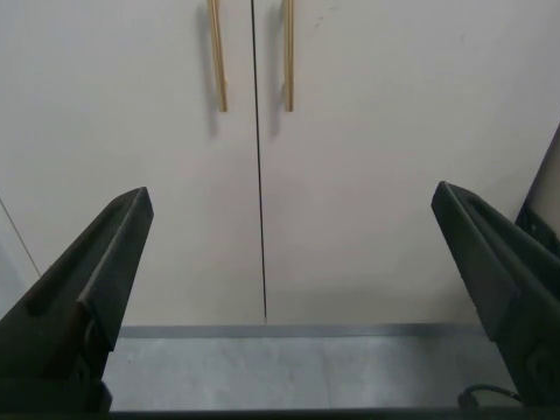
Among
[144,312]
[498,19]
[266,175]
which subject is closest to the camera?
[498,19]

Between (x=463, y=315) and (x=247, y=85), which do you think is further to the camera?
(x=463, y=315)

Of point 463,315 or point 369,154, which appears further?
point 463,315

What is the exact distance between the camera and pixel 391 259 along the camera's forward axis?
0.667 metres

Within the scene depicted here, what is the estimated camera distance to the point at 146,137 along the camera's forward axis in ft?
1.648

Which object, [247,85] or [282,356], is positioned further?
[282,356]

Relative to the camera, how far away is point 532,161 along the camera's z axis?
0.551m

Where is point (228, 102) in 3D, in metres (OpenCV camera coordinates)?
(-0.066, -0.136, 0.480)

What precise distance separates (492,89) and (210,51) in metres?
0.352

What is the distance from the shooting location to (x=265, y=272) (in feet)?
2.222

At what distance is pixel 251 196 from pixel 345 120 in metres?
0.176

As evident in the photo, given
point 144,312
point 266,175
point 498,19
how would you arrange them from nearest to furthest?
point 498,19, point 266,175, point 144,312

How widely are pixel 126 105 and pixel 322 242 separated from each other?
361 millimetres

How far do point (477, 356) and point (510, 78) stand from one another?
62.3 cm

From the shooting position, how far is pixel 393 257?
66.3 centimetres

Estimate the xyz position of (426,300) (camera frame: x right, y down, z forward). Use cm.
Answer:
(28.1, 17.5, 73.9)

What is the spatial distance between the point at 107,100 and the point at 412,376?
77.6 cm

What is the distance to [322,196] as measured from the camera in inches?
22.74

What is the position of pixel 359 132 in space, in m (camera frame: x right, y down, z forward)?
(0.106, -0.104, 0.514)

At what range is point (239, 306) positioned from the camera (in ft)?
2.409

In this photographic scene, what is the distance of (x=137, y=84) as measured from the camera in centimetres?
45.9

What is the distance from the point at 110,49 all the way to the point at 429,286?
643mm

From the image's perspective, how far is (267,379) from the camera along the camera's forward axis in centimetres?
80.4
